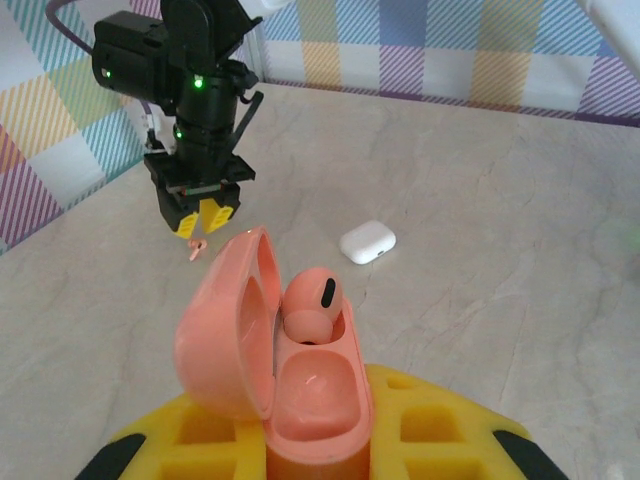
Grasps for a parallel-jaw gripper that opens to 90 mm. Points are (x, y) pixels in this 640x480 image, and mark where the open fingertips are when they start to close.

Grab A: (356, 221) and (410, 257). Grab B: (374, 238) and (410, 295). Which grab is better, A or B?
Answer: A

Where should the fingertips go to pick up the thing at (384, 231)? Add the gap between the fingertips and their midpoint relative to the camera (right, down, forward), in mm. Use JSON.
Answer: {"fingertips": [[345, 231], [388, 265]], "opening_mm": 74, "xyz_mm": [58, 7, 443]}

